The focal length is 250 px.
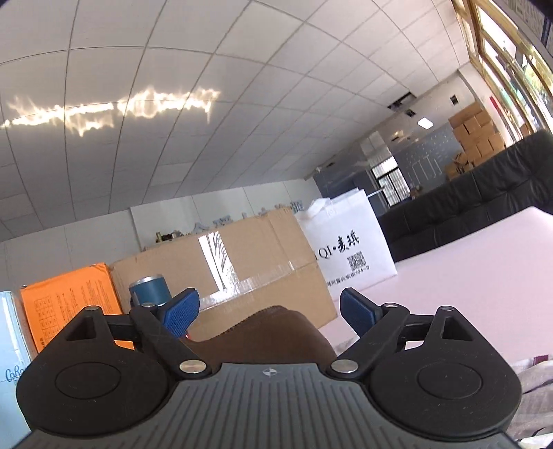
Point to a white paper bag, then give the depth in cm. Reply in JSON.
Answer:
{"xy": [349, 256], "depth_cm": 65.5}

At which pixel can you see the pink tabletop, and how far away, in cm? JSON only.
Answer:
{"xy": [467, 276], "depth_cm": 34.5}

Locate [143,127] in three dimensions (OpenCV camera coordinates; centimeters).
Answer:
(-126.5, -105.5, 229.2)

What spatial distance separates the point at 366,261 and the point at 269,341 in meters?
0.531

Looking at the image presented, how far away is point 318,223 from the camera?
641mm

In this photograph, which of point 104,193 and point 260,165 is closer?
point 104,193

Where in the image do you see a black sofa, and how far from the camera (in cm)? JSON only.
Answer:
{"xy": [484, 204], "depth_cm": 104.6}

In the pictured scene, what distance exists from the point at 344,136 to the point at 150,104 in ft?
12.569

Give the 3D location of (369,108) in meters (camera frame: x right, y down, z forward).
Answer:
(1.767, -2.080, 3.846)

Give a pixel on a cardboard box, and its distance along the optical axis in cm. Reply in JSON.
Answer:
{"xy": [249, 269], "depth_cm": 50.4}

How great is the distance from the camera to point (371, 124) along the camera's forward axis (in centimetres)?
454.2

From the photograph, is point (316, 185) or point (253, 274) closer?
point (253, 274)

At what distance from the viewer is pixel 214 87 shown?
222.9cm

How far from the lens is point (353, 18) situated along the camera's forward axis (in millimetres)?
1756

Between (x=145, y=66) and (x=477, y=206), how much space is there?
2484mm

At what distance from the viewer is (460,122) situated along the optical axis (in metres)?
2.639

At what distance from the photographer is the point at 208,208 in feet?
15.269

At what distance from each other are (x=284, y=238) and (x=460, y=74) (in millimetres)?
5193

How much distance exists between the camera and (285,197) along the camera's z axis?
5790 mm

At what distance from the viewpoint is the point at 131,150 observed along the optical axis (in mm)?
2541

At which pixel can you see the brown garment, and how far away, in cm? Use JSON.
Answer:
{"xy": [263, 337], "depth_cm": 20.2}
